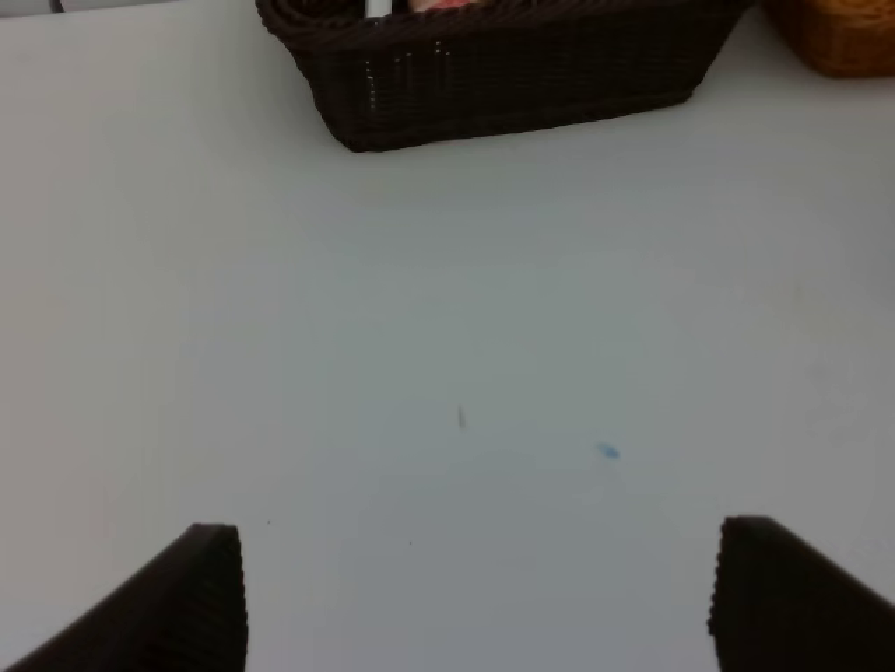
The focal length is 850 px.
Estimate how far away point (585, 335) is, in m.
0.458
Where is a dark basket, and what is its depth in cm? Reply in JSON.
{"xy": [502, 77], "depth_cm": 49.7}
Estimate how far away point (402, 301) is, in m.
0.470
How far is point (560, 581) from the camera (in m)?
0.375
